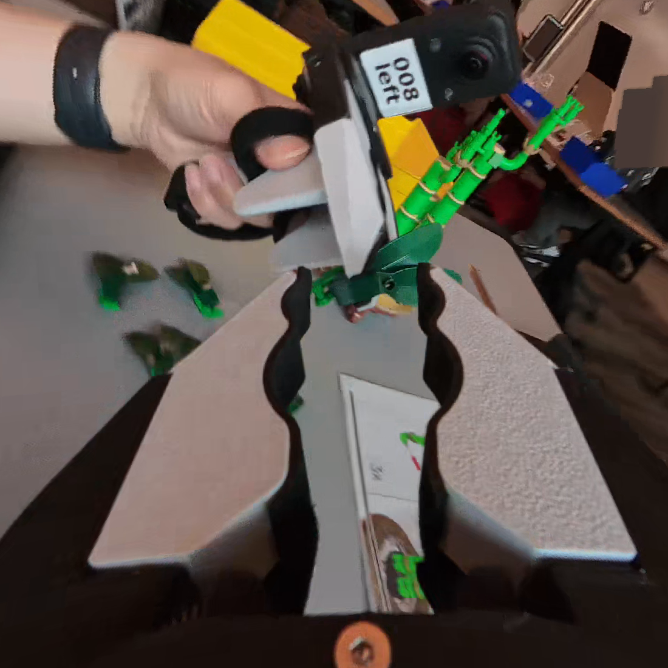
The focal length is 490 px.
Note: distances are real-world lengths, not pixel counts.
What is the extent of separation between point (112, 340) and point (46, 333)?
33 millimetres

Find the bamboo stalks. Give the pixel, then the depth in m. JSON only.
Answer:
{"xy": [456, 172], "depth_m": 0.357}

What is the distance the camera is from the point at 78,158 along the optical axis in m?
0.389

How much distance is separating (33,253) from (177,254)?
94 mm

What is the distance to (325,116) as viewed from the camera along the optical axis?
185mm

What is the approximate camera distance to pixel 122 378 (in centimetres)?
28.9

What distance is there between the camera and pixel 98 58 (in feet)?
0.815

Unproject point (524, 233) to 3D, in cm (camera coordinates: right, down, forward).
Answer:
(129.8, -68.1, 316.3)

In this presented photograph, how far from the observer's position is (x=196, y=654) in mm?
53

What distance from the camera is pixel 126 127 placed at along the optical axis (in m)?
0.263

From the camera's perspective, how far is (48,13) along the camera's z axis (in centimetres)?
51.2

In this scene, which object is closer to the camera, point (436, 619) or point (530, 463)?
point (436, 619)

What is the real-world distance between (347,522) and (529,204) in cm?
346.6

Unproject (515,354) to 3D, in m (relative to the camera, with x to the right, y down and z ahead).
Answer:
(0.037, 0.004, 0.096)

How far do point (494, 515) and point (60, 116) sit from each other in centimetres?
28.4

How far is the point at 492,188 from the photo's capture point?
347.3 centimetres
